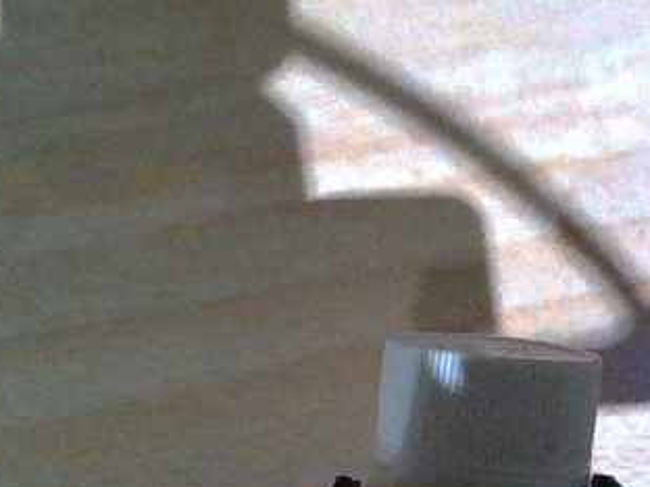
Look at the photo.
which farther the open drawer near (113, 340) vs point (526, 450) ... The open drawer near (113, 340).
camera range to point (253, 331) ... 150mm.
Distance (point (503, 157), point (615, 152)) ... 21mm.
depth at point (128, 411) ... 149mm.
the open drawer near (113, 340) distance from point (128, 411) ... 13mm.
